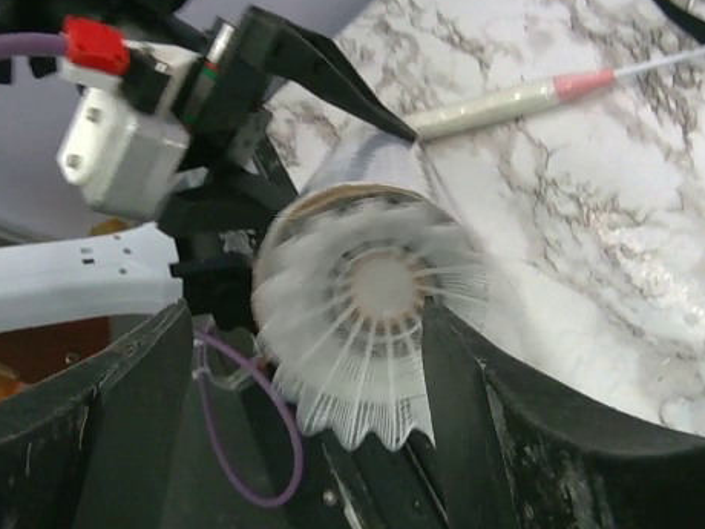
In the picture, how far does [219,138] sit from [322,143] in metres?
0.34

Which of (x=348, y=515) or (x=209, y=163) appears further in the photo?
(x=348, y=515)

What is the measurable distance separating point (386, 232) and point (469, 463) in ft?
0.26

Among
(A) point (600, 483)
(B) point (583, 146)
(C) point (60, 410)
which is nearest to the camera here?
(A) point (600, 483)

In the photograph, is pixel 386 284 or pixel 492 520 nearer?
pixel 492 520

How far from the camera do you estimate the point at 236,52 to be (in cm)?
25.1

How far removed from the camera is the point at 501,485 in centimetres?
8.2

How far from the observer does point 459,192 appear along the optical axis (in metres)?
0.54

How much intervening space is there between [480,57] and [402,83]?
8.3cm

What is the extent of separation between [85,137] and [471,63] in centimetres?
44.0

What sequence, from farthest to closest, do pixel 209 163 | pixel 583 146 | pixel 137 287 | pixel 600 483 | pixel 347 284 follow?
pixel 583 146, pixel 137 287, pixel 209 163, pixel 347 284, pixel 600 483

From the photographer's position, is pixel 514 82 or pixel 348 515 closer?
pixel 348 515

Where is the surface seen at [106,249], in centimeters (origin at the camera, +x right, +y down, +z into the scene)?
(-19.1, -1.2, 45.8)

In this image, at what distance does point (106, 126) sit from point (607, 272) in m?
0.37

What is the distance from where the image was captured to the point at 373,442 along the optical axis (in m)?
0.51

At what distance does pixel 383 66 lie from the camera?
631 mm

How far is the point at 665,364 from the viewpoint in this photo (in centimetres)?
41.0

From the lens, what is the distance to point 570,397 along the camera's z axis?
0.292 feet

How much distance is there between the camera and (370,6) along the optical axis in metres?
0.68

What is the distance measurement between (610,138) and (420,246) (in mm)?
371

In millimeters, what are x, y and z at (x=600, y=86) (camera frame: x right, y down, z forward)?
(201, -145, 488)

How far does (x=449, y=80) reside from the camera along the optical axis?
1.902 feet

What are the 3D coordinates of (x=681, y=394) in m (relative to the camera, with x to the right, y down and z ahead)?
(0.213, 0.084, 0.400)
